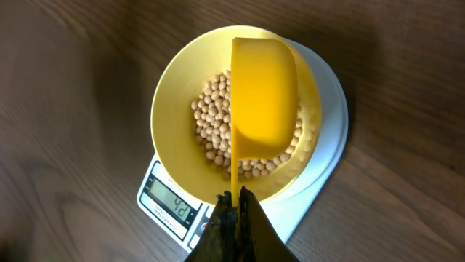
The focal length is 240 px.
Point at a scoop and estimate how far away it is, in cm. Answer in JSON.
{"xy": [264, 72], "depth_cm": 9.8}
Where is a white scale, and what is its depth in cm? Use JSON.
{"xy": [176, 211], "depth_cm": 23.8}
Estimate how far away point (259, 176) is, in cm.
18.1
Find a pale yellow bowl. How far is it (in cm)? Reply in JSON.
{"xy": [202, 59], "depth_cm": 17.8}
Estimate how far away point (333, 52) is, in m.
0.212
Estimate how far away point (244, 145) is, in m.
0.097
